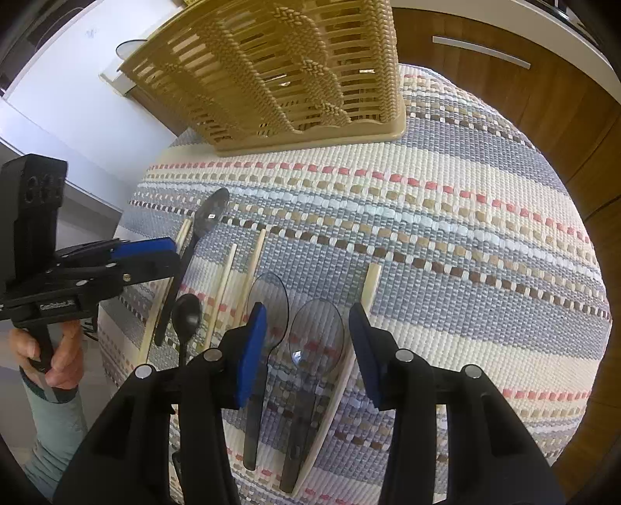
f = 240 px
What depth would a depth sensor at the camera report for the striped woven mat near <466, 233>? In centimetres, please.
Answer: 12.8 cm.
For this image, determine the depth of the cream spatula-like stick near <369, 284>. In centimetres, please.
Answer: 14.2 cm.
